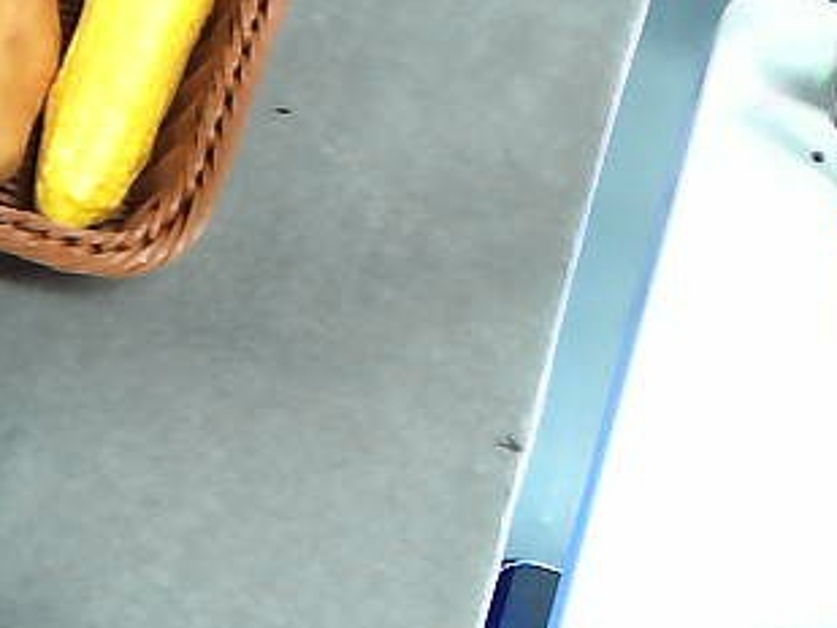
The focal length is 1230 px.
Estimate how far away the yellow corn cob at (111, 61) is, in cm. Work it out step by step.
Real size ~ 3.7 cm
Edges: (72, 47), (176, 86)
Apparent size = sqrt((176 - 72)**2 + (86 - 47)**2) = 111 px
Distance = focal length * real size / apparent size = 1230 * 3.7 / 111 = 41.0 cm
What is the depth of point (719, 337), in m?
0.523
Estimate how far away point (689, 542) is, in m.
0.490
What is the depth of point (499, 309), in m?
0.472
